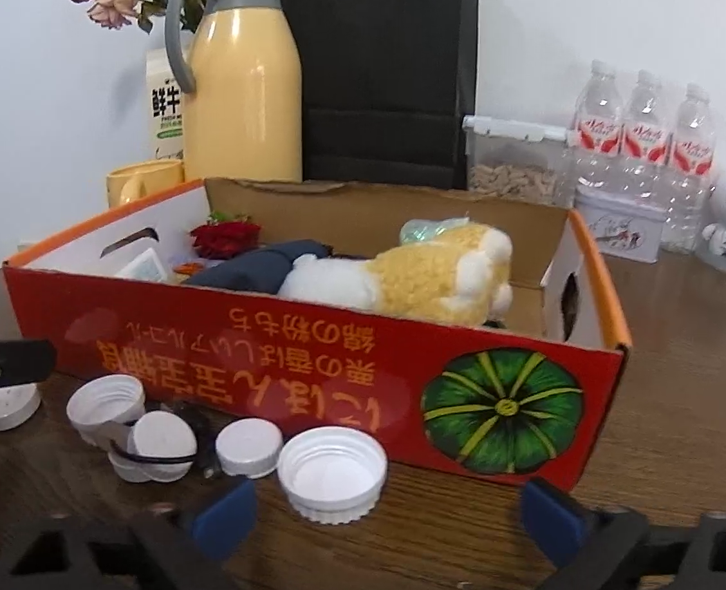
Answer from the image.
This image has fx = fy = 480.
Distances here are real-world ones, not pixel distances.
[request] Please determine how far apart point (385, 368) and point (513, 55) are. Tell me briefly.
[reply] About 56.5 centimetres, straight-line.
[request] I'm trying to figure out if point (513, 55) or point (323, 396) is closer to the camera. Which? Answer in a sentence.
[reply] The closer one is point (323, 396).
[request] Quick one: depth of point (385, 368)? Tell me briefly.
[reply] Around 17.3 centimetres.
